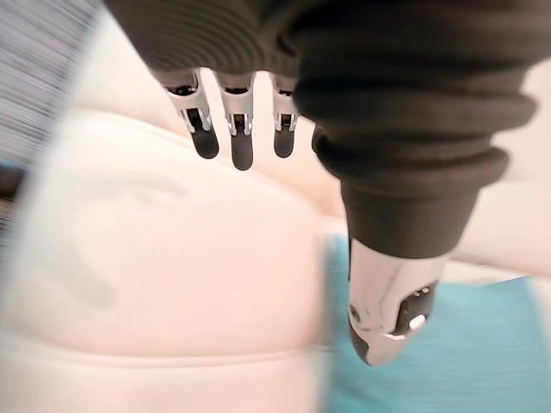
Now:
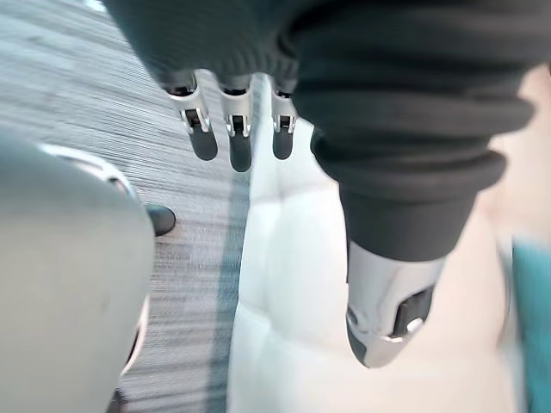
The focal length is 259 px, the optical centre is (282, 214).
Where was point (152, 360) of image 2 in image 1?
out of view
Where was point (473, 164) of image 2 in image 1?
on the gripper
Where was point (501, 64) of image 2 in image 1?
on the gripper
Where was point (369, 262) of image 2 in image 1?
on the gripper
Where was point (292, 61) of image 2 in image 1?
on the gripper
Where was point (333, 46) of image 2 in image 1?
on the gripper
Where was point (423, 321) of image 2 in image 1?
on the gripper
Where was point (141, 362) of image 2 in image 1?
out of view
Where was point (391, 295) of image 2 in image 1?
on the gripper
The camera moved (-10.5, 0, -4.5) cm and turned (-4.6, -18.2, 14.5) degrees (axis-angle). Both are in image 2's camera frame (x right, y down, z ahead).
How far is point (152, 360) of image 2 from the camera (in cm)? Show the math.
In image 1: out of view, so can't triangulate
Depth ≈ 52.4 cm
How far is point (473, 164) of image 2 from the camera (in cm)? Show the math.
In image 1: it moves with the camera, so can't triangulate
Depth ≈ 5.5 cm
